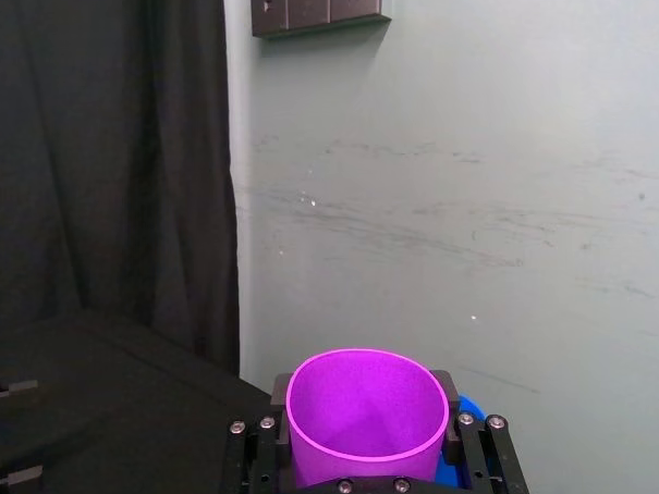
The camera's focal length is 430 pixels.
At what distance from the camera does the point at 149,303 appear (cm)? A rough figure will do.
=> about 85 cm
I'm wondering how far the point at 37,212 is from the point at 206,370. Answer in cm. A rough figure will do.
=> about 39 cm
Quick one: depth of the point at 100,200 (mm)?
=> about 741 mm
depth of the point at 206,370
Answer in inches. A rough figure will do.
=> about 23 in
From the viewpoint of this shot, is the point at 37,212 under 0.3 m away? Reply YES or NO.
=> NO
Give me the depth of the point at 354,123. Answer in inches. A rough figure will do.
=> about 28 in
